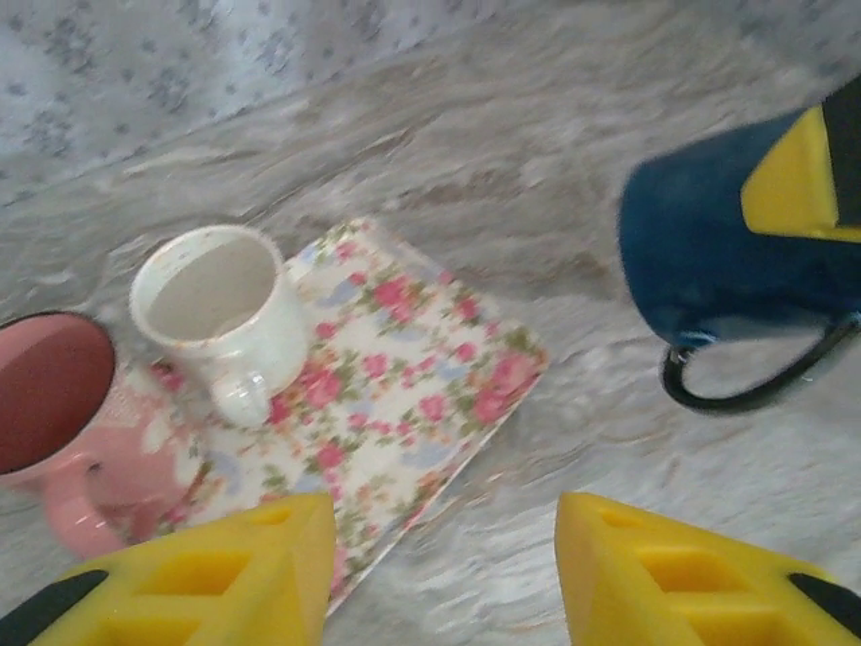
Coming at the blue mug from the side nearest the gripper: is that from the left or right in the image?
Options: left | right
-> left
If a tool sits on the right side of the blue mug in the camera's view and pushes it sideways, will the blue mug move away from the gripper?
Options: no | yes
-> no
